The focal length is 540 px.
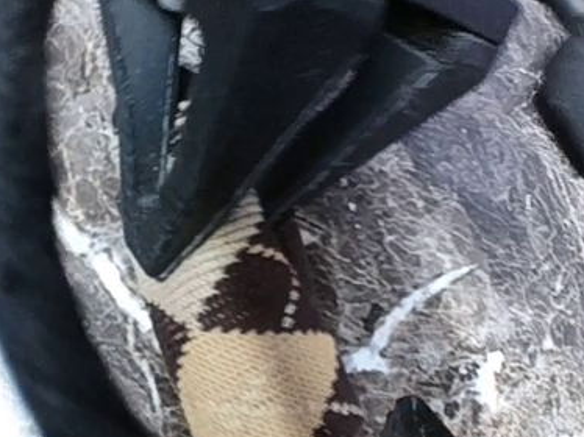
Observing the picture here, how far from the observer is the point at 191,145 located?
8.7cm

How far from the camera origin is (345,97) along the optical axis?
0.095 m

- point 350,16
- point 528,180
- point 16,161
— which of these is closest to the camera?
point 350,16

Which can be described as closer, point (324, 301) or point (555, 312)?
point (324, 301)

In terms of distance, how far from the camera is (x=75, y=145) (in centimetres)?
14.0

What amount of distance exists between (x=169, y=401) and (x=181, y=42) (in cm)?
8.9

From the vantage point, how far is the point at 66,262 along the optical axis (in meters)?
0.132

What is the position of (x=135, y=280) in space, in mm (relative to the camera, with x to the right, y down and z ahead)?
(-41, 16, 136)

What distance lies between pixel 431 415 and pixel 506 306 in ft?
0.364

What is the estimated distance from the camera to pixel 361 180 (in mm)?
162

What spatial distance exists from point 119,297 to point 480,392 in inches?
4.48

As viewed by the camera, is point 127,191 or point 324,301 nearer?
point 127,191

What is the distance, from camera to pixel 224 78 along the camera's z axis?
0.234ft

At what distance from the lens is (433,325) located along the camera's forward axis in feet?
0.519

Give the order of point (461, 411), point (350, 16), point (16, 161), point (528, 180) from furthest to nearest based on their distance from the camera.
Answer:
point (528, 180), point (461, 411), point (16, 161), point (350, 16)

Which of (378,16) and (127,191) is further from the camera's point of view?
(127,191)

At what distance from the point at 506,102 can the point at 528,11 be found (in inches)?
2.12

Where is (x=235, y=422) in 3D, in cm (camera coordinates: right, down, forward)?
(-1.1, 4.0, 10.0)

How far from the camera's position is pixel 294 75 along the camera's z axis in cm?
7.1

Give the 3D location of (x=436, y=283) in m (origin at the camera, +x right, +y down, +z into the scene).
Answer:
(0.045, 0.020, 0.162)

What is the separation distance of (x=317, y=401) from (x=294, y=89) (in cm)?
6.3

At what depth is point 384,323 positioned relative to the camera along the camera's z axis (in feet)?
0.504

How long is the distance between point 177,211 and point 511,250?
123 millimetres
